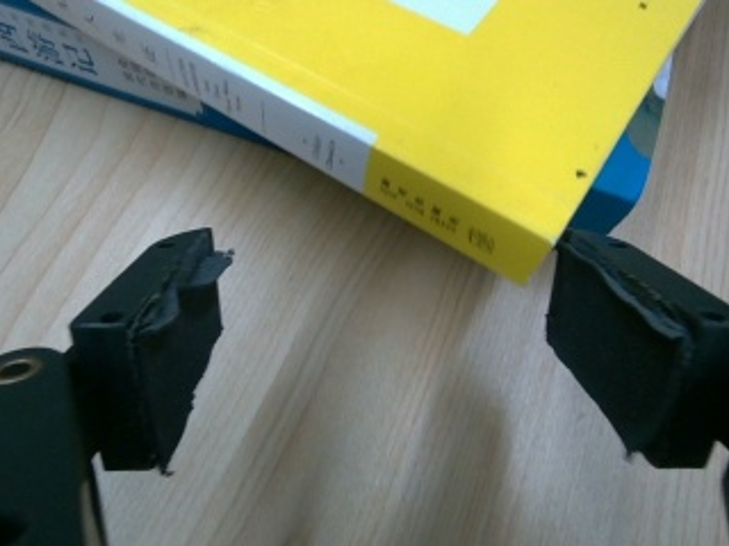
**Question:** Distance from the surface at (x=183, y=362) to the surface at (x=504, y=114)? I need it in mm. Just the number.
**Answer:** 78

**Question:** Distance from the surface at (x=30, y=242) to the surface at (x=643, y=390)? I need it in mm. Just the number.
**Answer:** 151

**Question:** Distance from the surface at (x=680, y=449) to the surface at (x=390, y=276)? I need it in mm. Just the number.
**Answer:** 78

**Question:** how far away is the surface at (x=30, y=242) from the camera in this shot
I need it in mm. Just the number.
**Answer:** 136

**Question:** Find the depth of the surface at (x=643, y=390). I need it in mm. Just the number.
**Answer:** 76

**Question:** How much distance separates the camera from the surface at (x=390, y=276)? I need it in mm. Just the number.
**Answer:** 136

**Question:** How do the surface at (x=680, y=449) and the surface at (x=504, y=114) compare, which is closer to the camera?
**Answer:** surface at (x=680, y=449)

